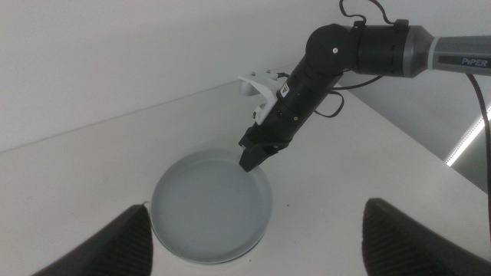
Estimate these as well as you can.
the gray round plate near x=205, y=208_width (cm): 19
